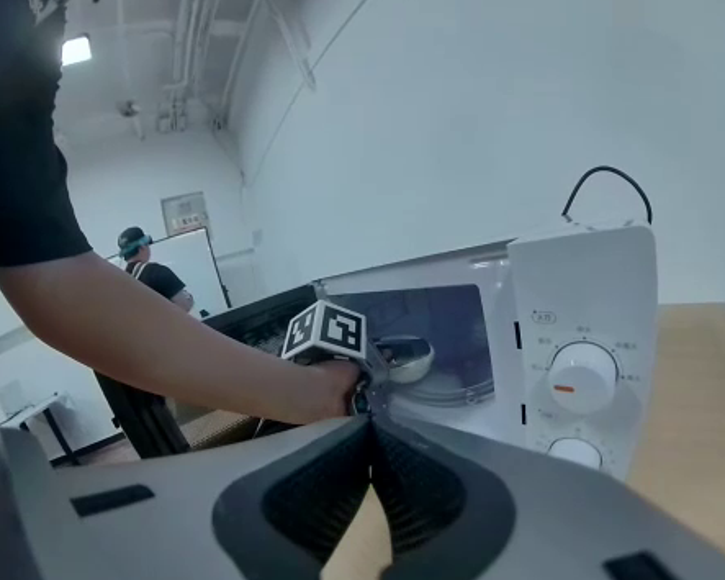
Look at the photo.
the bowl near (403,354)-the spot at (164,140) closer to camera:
The bowl near (403,354)
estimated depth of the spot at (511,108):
20.1 inches
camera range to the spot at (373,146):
36.8 inches
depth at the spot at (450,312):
20.8 inches
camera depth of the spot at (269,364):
9.3 inches
